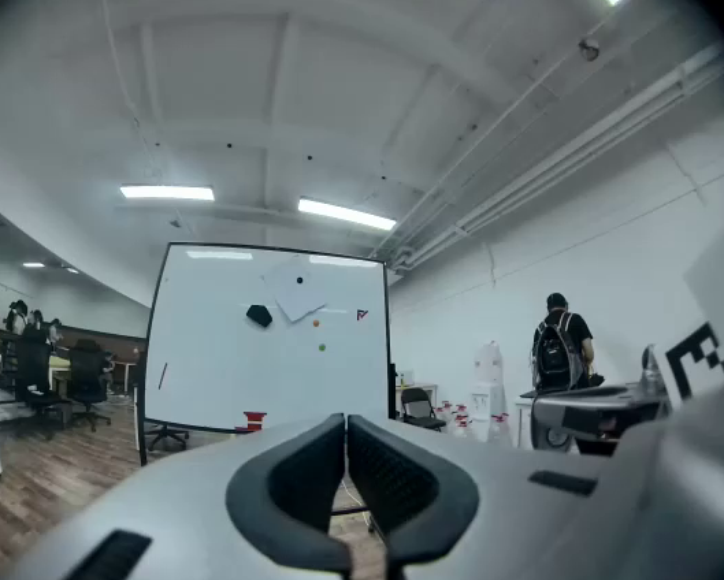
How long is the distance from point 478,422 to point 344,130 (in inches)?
154.85

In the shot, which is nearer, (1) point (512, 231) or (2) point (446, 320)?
(1) point (512, 231)

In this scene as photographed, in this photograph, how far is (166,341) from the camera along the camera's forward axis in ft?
2.306

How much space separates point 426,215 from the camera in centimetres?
327.9

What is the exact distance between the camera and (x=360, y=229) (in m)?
3.837

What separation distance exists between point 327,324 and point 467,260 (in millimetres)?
2947

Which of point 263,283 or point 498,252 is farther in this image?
point 498,252

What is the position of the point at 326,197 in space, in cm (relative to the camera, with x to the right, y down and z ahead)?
(-57.4, -155.6, 331.9)

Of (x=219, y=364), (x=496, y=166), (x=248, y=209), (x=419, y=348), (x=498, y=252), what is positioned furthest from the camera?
(x=419, y=348)

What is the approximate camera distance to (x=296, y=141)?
2.361 m

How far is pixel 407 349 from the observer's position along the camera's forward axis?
418.3 cm

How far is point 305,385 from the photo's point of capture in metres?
0.857

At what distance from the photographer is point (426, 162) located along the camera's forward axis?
8.987 feet

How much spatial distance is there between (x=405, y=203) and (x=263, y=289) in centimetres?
320.3

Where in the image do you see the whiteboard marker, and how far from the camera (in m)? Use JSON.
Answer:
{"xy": [163, 372], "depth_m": 0.652}

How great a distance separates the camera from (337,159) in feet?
8.793

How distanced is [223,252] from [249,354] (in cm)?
54.9

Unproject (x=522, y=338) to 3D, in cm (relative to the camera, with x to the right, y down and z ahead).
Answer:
(194.1, 53.9, 214.0)
